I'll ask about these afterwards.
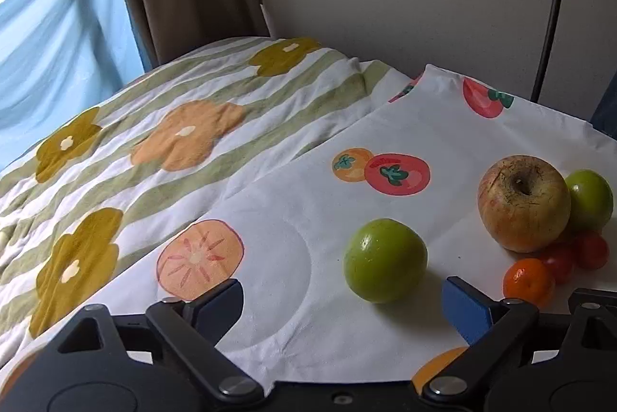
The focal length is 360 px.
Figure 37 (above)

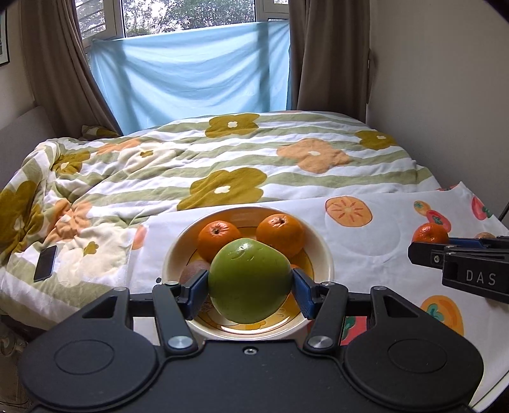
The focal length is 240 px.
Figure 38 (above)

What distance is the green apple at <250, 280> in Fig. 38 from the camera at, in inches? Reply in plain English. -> 4.9 inches or so.
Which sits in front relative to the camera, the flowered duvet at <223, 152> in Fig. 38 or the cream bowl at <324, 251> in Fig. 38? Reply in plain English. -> The cream bowl is the nearer one.
